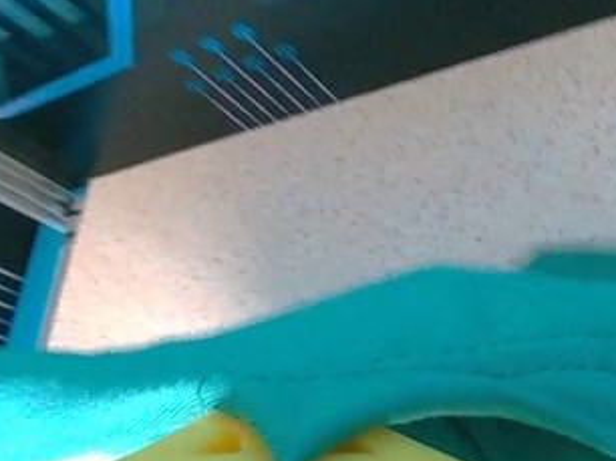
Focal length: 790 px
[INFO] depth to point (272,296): 68.9 centimetres.
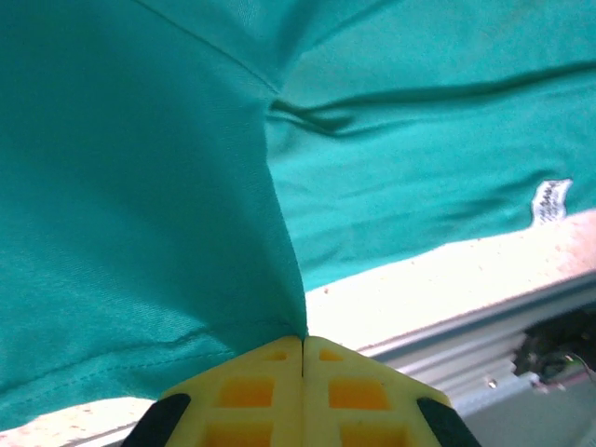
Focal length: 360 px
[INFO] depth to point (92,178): 12.9 centimetres.
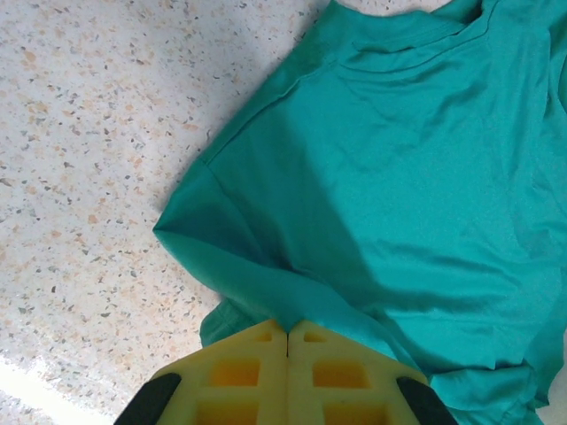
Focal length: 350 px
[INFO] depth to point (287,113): 20.9 centimetres.
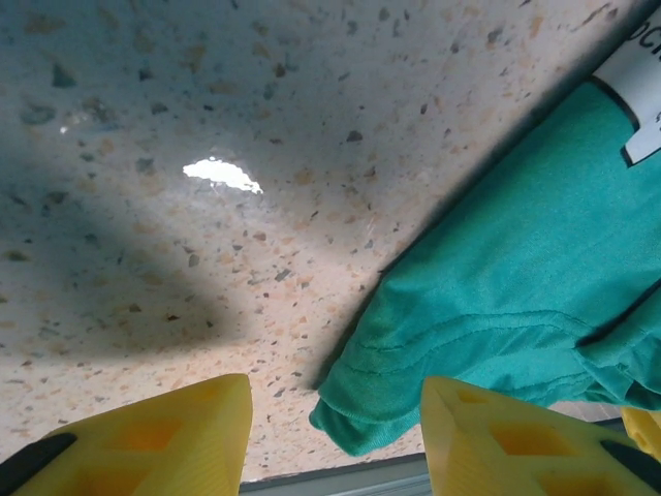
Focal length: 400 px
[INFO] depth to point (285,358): 11.4 centimetres.
